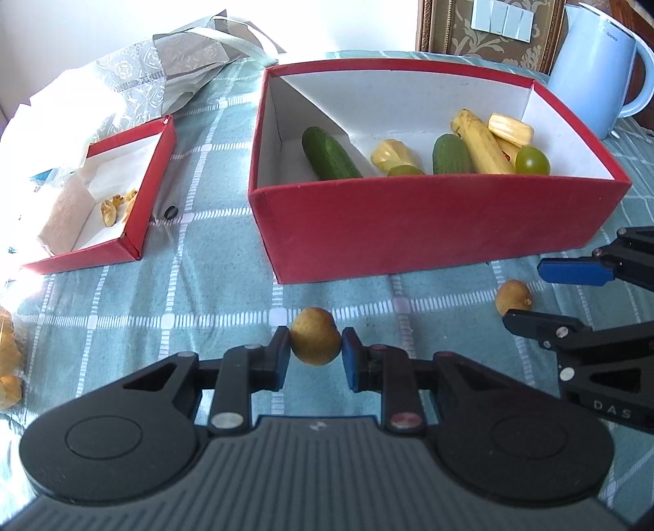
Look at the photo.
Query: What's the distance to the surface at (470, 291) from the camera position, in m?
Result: about 0.213 metres
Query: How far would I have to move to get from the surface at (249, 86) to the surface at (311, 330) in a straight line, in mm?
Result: about 407 millimetres
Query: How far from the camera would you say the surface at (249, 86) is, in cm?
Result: about 40.2 centimetres
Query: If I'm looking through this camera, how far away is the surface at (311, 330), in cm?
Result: about 14.3 centimetres
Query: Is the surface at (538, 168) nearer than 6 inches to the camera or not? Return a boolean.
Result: false
